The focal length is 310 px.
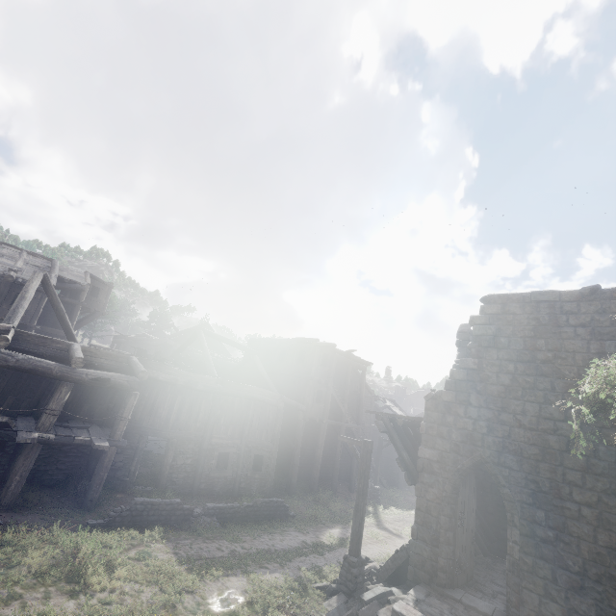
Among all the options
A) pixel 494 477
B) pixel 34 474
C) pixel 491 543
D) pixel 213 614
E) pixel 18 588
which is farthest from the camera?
pixel 491 543

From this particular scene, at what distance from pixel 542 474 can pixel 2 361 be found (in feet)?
55.7

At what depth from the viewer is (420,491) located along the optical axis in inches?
423

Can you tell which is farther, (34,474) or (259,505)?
(259,505)

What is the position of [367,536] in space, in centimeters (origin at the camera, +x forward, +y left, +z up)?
(1585, -305, -1176)

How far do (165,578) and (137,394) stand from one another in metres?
6.52

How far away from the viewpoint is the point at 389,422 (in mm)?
12727

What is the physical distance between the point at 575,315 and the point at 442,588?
945 cm

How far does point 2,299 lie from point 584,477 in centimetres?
3168

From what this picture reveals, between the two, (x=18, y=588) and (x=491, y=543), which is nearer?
(x=18, y=588)

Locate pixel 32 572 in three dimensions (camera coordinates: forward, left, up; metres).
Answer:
(7.06, 6.32, -6.06)

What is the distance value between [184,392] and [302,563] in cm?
929

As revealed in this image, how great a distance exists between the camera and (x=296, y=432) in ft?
68.7

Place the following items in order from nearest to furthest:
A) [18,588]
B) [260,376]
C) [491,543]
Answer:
[18,588]
[491,543]
[260,376]

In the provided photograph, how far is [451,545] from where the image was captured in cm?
984

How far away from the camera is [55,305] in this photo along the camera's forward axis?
1697cm

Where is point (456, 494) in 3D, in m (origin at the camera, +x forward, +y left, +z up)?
(10.27, -4.96, -6.21)

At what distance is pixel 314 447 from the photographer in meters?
25.4

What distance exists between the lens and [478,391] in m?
10.7

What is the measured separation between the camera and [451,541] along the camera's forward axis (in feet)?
32.4

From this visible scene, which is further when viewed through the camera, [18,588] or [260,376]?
[260,376]

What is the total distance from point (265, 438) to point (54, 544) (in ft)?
38.0

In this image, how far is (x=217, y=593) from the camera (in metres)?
8.21
